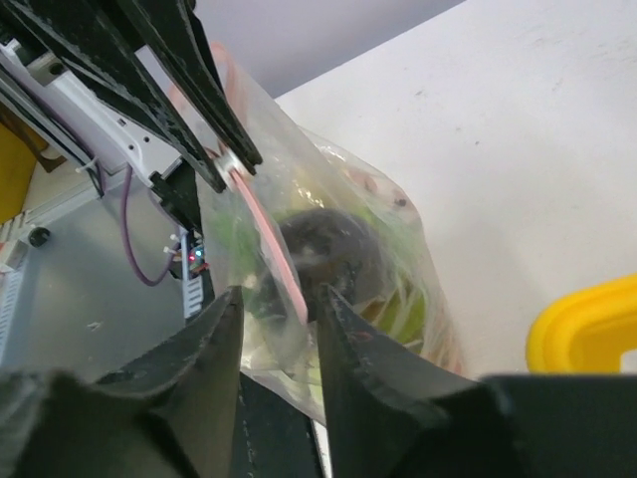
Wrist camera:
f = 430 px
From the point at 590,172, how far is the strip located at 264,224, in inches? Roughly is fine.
17 inches
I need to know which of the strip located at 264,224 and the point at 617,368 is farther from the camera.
the point at 617,368
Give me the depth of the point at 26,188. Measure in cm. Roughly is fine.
282 centimeters
